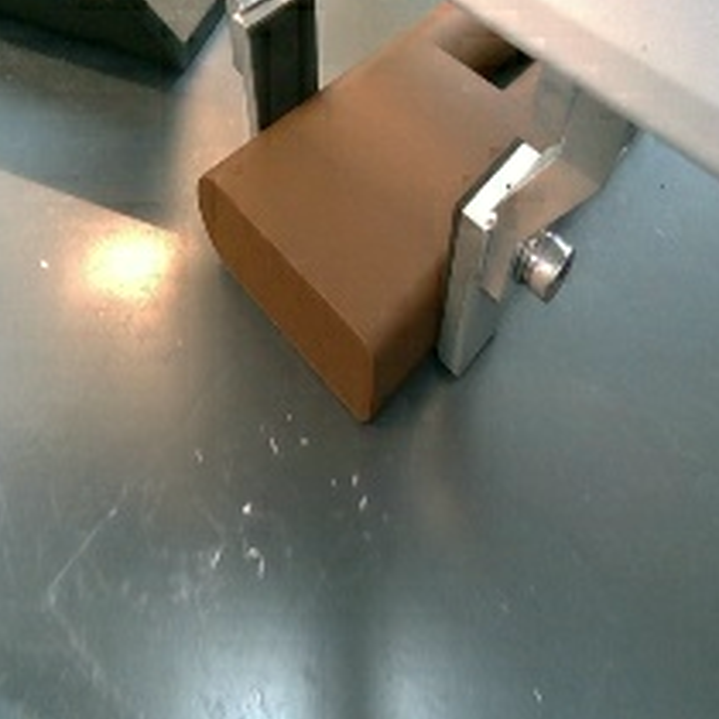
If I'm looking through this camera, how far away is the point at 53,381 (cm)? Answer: about 12.6 cm
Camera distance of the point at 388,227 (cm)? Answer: about 12.9 cm
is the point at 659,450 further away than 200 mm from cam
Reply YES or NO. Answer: NO
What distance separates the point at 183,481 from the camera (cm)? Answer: about 11.8 cm
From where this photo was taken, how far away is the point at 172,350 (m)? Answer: about 0.132 m
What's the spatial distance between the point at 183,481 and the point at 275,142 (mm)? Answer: about 70 mm
